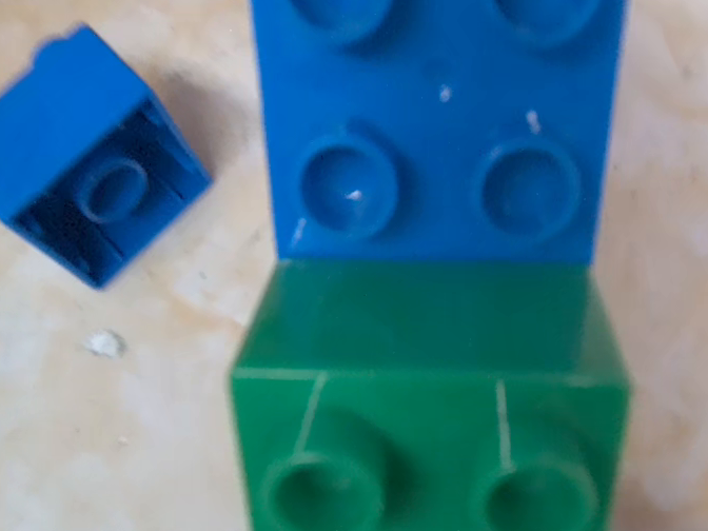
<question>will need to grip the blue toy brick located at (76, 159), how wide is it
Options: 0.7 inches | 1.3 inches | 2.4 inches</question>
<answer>1.3 inches</answer>
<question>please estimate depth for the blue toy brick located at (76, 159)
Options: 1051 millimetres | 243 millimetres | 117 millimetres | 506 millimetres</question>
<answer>117 millimetres</answer>
